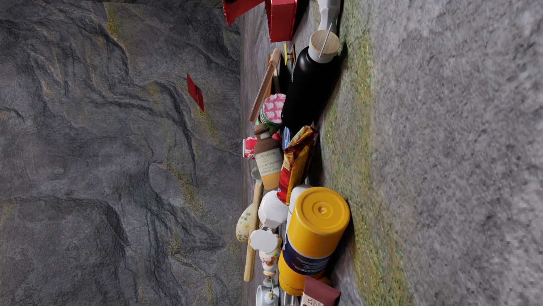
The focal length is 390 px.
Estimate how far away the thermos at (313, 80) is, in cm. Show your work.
Edges: (330, 28), (295, 133)
Actual span across the view ≈ 17.5 cm
Apparent span = sqrt((330 - 295)^2 + (133 - 28)^2) = 111 px
Distance from the camera = focal length * actual span / apparent span = 390 * 17.5 / 111 = 61.5 cm
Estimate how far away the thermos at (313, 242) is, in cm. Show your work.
Edges: (333, 190), (283, 290)
Actual span across the view ≈ 17.2 cm
Apparent span = sqrt((333 - 283)^2 + (290 - 190)^2) = 112 px
Distance from the camera = focal length * actual span / apparent span = 390 * 17.2 / 112 = 59.9 cm
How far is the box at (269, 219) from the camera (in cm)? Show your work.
Edges: (276, 190), (256, 250)
Actual span across the view ≈ 15.1 cm
Apparent span = sqrt((276 - 256)^2 + (250 - 190)^2) = 63 px
Distance from the camera = focal length * actual span / apparent span = 390 * 15.1 / 63 = 93.5 cm
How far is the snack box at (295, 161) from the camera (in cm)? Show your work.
Edges: (300, 130), (291, 189)
Actual span across the view ≈ 12.9 cm
Apparent span = sqrt((300 - 291)^2 + (189 - 130)^2) = 60 px
Distance from the camera = focal length * actual span / apparent span = 390 * 12.9 / 60 = 83.8 cm
